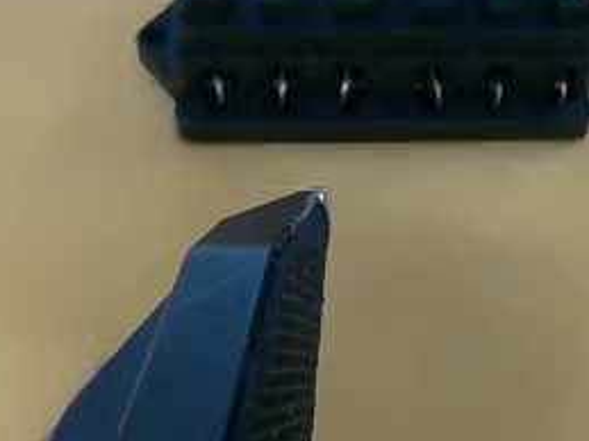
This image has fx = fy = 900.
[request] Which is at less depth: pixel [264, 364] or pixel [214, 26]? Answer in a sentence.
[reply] Pixel [264, 364] sits closer.
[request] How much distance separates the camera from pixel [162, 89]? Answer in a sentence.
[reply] The camera is 9.0 inches from pixel [162, 89].
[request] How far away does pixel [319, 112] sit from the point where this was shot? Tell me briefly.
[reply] Around 7.9 inches.
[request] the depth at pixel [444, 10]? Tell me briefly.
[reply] Around 7.4 inches.
